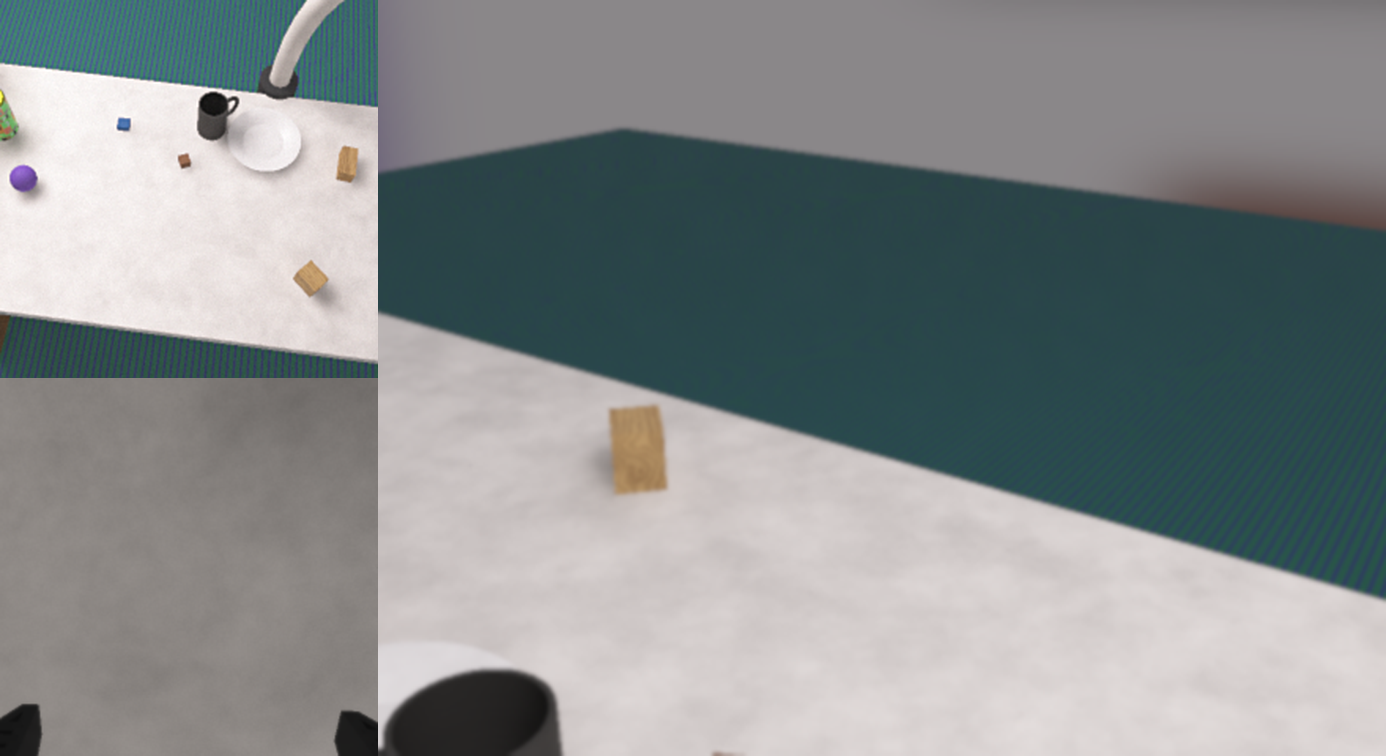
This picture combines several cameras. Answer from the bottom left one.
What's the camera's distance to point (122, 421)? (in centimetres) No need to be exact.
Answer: About 18cm
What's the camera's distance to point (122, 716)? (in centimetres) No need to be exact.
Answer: About 22cm
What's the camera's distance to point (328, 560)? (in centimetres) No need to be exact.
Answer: About 20cm
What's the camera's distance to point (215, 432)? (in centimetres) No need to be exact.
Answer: About 18cm
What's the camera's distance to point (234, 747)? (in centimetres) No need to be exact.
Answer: About 23cm
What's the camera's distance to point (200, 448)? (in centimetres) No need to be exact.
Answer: About 18cm
